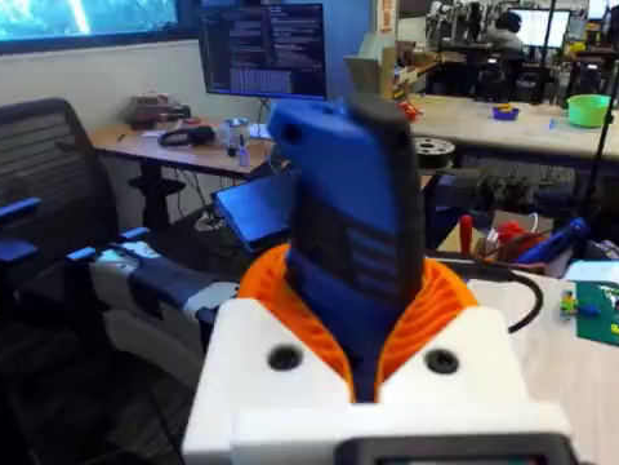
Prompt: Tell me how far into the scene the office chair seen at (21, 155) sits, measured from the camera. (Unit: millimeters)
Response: I'd estimate 1769 millimeters.

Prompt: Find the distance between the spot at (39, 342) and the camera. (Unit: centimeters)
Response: Somewhere near 215.4 centimeters.

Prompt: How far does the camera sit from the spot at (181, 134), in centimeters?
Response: Estimated at 208.0 centimeters.

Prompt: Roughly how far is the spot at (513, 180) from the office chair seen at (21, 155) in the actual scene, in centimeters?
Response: Best guess: 249.6 centimeters.

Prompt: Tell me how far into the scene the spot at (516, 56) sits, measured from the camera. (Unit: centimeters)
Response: Maybe 397.9 centimeters.

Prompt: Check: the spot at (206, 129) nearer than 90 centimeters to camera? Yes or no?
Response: No

